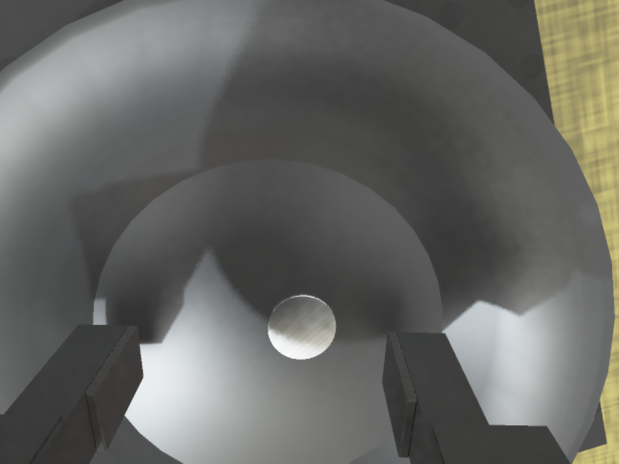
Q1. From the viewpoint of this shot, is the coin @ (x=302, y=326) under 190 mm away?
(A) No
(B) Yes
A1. B

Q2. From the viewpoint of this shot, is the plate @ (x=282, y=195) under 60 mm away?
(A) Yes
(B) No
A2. B

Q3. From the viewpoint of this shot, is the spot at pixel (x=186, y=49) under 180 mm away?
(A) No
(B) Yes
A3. B

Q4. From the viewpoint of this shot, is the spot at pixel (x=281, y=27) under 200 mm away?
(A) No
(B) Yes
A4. B

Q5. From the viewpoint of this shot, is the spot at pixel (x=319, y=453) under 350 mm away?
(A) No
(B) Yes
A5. B

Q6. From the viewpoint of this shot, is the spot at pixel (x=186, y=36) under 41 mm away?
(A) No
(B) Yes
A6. A

